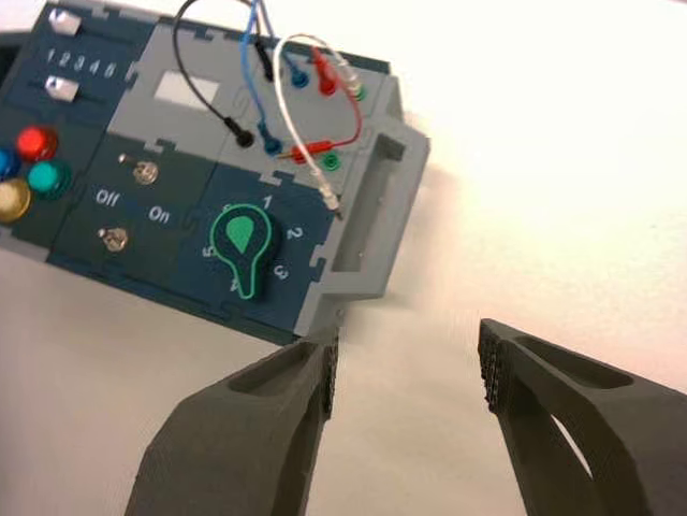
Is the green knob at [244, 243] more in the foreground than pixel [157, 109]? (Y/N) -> Y
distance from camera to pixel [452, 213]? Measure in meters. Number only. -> 0.395
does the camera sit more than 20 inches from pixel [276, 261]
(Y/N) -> N
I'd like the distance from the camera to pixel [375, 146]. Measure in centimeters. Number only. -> 32.8
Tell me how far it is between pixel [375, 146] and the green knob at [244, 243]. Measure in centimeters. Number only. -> 11.5
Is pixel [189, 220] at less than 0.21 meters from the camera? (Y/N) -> N
